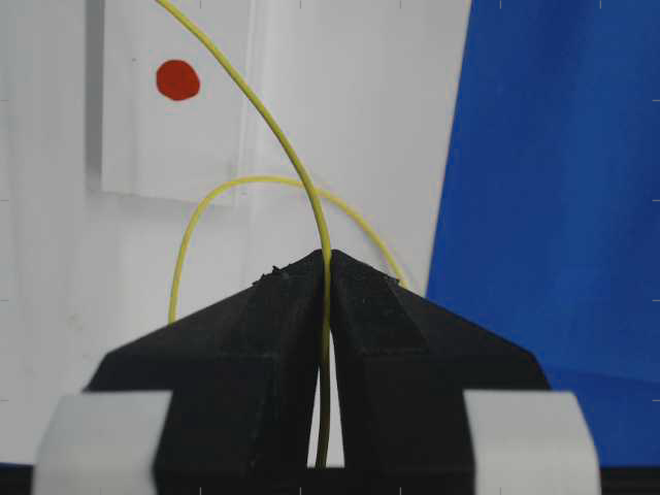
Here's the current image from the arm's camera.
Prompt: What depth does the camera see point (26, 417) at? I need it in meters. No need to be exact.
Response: 0.32

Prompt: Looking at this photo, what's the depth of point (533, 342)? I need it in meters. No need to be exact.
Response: 0.32

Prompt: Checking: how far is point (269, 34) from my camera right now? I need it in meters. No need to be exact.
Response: 0.28

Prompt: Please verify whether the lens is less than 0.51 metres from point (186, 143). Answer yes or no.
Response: Yes.

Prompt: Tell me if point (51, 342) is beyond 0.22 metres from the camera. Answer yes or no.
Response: Yes.

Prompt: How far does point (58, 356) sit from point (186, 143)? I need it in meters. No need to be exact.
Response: 0.13

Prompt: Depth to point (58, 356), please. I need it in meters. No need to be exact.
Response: 0.31

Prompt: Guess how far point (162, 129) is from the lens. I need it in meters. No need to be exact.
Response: 0.26

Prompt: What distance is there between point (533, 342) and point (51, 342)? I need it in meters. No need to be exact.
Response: 0.23

